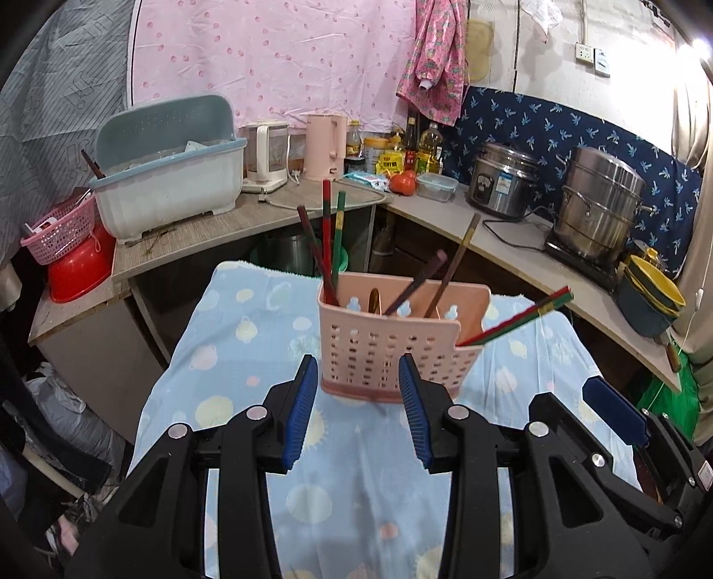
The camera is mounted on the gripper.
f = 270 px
Q: Check whether the distance from the camera to point (296, 271) is below 60 inches.
A: Yes.
Q: depth check: point (425, 437) vs point (165, 176), which is farther
A: Point (165, 176).
Q: Please identify which of point (341, 320) and point (231, 124) is nearest the camera.
A: Point (341, 320).
